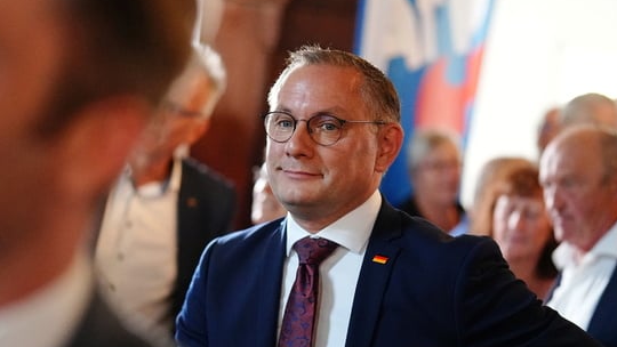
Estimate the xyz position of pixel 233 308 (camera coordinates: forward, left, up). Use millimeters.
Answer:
(1822, 120, -216)

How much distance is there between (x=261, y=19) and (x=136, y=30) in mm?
5021

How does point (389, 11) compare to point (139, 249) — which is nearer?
point (139, 249)

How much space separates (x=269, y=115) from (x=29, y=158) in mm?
1210

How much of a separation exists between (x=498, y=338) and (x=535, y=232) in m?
1.76

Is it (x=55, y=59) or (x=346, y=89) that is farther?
(x=346, y=89)

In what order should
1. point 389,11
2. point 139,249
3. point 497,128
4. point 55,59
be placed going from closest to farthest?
point 55,59
point 139,249
point 389,11
point 497,128

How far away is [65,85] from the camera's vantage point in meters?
0.58

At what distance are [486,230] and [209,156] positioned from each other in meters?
2.23

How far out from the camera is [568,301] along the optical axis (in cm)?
293

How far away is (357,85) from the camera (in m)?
1.81

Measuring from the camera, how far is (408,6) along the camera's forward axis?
17.1 feet

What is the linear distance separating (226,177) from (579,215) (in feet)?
9.28

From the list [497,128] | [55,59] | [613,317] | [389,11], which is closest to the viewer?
[55,59]

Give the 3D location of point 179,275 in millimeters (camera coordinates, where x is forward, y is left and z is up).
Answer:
(2147, 242, -193)

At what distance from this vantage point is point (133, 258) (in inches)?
73.5

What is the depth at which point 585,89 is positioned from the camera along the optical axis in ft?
25.6

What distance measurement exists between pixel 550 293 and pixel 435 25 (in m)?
2.38

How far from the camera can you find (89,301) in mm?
658

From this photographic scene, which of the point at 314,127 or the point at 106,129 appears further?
the point at 314,127

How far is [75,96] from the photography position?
1.92ft

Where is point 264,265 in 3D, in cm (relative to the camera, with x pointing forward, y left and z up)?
(184, 7, -15)

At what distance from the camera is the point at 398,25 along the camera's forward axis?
522 centimetres
